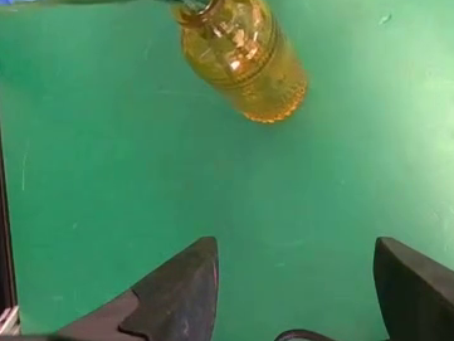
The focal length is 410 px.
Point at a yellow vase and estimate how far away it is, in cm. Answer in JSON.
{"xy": [235, 45], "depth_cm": 22.6}
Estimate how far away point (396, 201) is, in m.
0.300
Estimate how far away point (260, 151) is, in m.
0.351
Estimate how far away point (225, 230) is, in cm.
34.7
